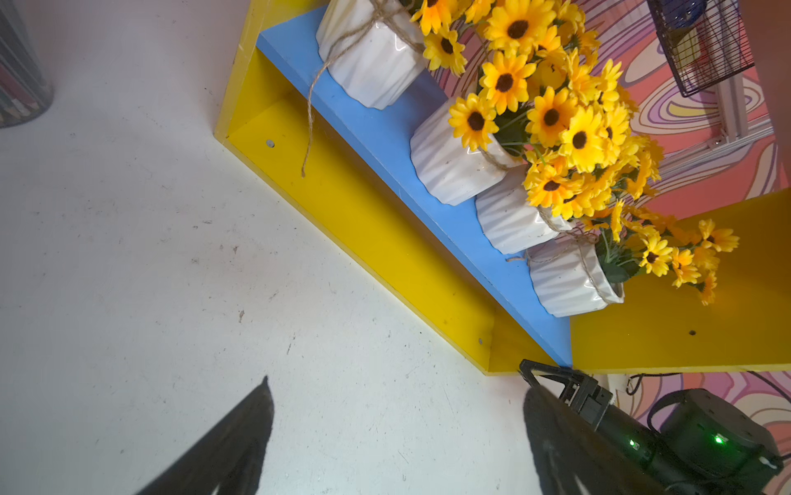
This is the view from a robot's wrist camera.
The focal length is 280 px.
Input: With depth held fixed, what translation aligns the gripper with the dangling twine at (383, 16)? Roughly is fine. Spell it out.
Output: Left zero inches and up five inches
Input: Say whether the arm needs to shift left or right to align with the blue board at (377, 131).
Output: Left
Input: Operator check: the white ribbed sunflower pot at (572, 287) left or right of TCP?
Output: Right
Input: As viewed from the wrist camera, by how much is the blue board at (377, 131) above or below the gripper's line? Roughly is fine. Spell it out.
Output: Up two inches
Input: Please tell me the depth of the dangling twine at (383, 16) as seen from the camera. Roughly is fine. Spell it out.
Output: Seven inches
